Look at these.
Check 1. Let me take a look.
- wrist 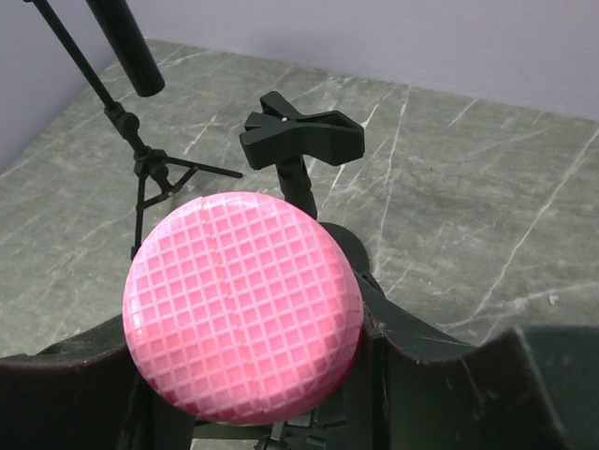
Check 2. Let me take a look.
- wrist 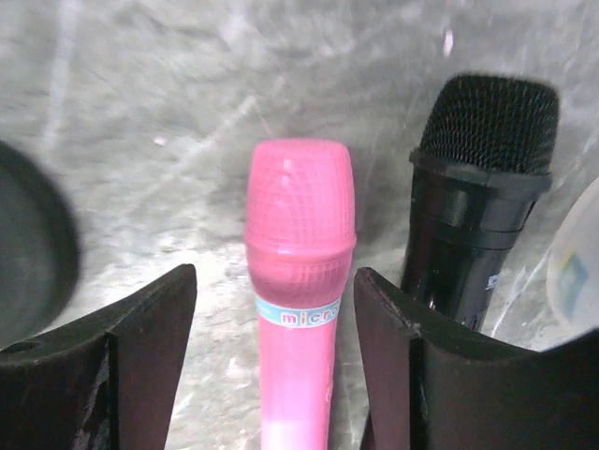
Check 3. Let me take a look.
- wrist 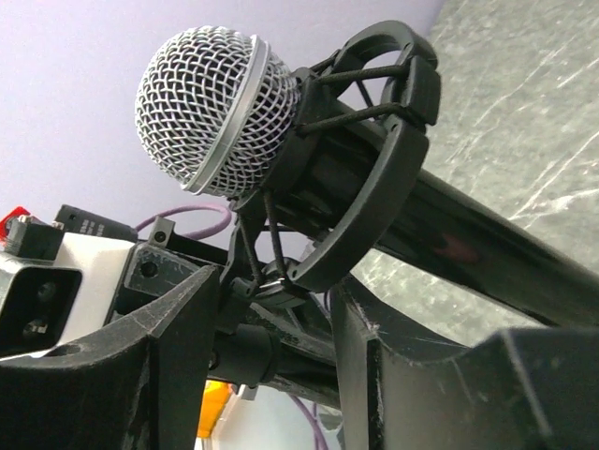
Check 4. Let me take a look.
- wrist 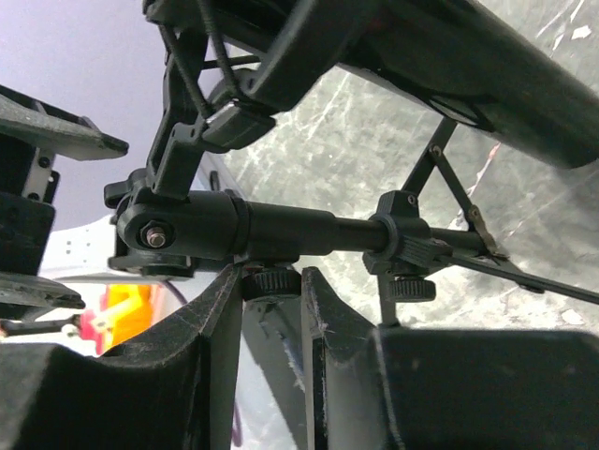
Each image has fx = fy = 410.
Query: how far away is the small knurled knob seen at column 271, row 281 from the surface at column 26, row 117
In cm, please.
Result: 11.4 cm.
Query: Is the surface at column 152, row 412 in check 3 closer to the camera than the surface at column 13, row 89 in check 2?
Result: Yes.
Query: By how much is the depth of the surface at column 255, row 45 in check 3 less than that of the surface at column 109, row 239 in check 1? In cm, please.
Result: 39.2 cm.
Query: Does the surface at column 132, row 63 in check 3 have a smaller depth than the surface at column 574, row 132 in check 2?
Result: No.
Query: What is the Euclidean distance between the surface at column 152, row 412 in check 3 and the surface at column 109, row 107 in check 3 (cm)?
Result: 63.8 cm.
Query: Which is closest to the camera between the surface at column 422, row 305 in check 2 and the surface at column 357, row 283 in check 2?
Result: The surface at column 422, row 305 in check 2.
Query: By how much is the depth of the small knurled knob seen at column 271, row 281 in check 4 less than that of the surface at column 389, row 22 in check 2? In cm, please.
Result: 2.5 cm.
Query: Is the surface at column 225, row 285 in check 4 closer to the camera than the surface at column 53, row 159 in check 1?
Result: Yes.
